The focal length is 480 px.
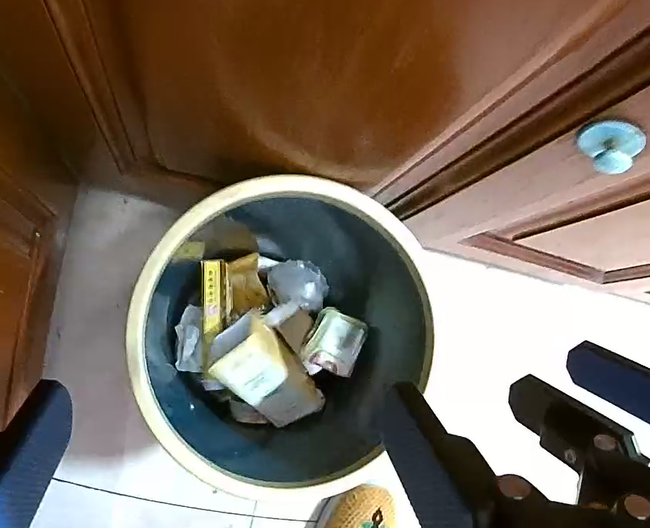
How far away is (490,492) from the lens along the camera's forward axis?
7.8 centimetres

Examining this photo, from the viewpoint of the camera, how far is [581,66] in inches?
6.44

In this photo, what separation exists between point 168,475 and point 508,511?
1.540 ft

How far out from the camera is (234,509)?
470mm

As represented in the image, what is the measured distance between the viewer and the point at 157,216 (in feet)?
1.565

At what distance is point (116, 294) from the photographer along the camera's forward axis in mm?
458

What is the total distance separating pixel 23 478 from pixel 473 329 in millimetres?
526

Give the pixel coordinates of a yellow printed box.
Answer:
[215, 292]

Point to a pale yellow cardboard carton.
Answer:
(261, 371)

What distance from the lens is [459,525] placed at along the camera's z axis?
0.075m

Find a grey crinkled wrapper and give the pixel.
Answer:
[296, 281]

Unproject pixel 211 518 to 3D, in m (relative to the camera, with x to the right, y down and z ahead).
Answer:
(-0.112, 0.281, 0.463)

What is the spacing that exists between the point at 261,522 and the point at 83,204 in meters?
0.402

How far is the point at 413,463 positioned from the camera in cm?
9.9

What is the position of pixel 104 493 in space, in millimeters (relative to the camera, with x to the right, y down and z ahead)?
(-226, 252, 434)

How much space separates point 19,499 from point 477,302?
53.1cm

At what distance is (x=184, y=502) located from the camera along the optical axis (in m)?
0.457

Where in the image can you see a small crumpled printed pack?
(335,342)
